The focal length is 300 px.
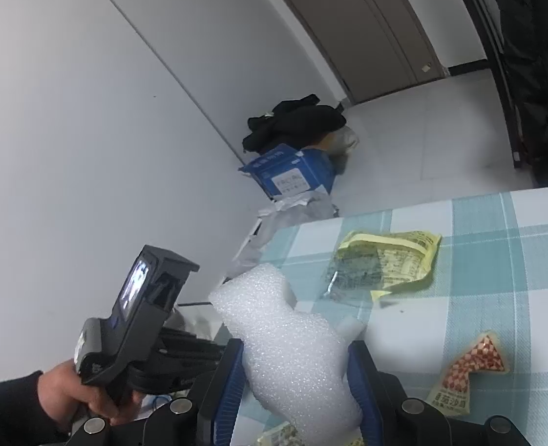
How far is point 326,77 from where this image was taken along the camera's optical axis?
2258 mm

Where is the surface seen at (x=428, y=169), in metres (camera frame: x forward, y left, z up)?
(1.107, -0.623, 0.238)

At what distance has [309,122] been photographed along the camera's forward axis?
126.7 centimetres

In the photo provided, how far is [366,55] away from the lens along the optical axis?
2021 millimetres

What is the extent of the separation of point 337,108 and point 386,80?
47.4cm

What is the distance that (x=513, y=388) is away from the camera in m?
0.130

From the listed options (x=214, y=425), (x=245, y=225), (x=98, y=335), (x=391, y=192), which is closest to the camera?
(x=214, y=425)

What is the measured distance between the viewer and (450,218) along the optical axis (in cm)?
28.5

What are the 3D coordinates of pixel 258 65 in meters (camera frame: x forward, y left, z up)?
(1.658, 0.110, 0.963)

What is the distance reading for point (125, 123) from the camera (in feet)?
3.277

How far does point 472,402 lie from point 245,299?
0.558ft

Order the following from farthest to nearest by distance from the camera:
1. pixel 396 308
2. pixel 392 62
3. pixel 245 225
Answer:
pixel 392 62, pixel 245 225, pixel 396 308

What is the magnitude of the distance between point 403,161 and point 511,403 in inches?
50.25

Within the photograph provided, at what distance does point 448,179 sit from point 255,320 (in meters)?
1.100

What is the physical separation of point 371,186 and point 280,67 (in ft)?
3.682

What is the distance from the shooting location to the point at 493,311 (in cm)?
18.3

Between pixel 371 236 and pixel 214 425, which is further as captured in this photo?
pixel 371 236

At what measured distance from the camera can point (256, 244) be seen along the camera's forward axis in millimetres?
1140

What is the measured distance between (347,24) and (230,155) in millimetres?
1515

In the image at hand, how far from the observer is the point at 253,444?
0.219 m

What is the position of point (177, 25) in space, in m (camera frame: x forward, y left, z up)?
(1.238, 0.502, 1.021)

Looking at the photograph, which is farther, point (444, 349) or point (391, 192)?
point (391, 192)

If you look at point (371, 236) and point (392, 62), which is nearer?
point (371, 236)
